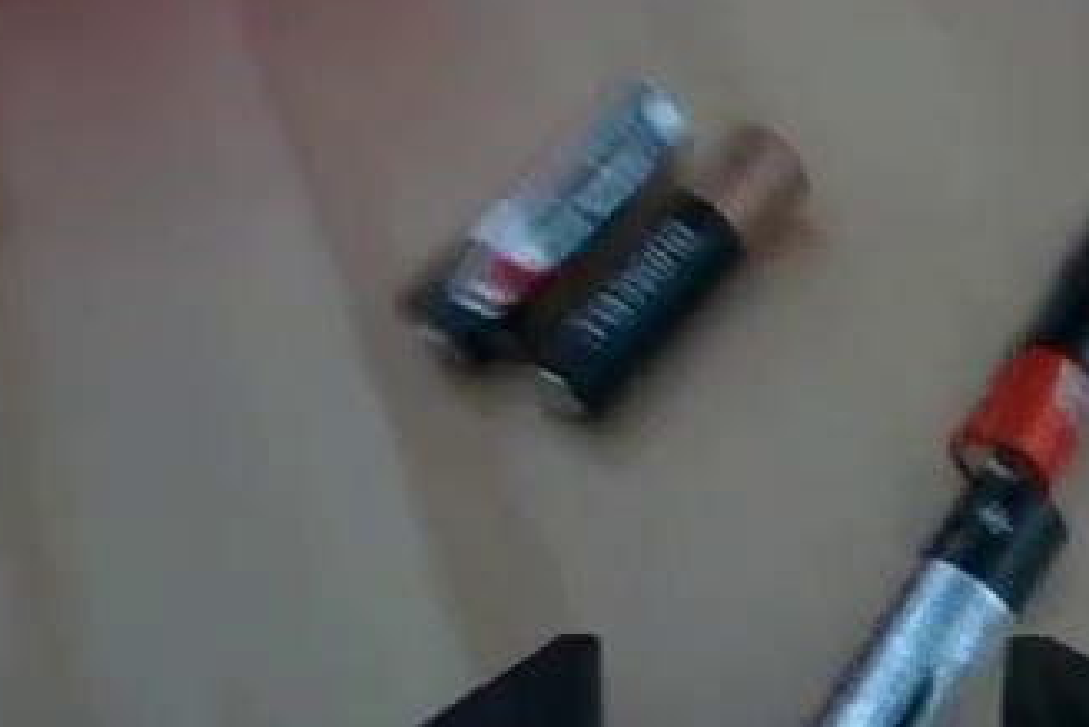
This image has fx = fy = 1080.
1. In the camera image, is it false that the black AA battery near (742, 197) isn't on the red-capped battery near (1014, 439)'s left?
Yes.
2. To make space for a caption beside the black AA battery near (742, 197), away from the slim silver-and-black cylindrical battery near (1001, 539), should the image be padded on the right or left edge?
Left.
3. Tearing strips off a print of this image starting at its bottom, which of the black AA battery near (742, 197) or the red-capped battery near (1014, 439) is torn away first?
The red-capped battery.
